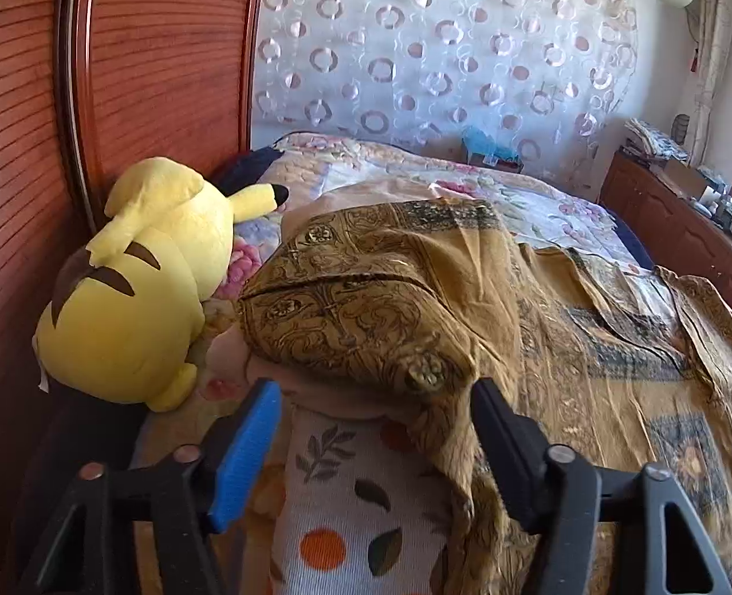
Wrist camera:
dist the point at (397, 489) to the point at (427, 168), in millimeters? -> Just about 1157 mm.
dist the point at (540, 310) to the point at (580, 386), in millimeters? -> Just about 60 mm.
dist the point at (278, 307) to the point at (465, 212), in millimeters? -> Just about 145 mm.
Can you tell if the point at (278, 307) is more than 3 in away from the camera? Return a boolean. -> True
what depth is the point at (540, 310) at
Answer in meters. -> I'd say 0.221 m.
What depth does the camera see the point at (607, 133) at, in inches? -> The camera is 60.1 in from the point at (607, 133).
